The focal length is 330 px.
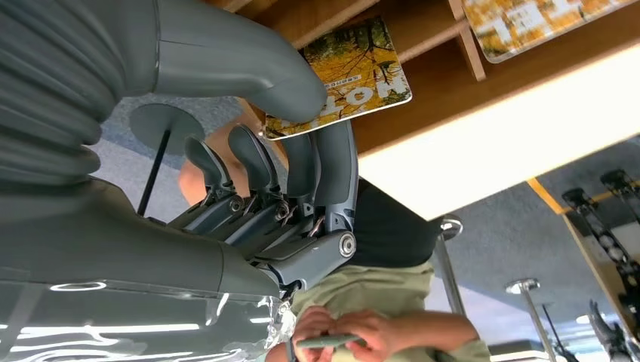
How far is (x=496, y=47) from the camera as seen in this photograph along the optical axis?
0.394 feet

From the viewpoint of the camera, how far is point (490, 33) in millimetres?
121

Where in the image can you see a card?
(343, 72)

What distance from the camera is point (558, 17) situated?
112 mm
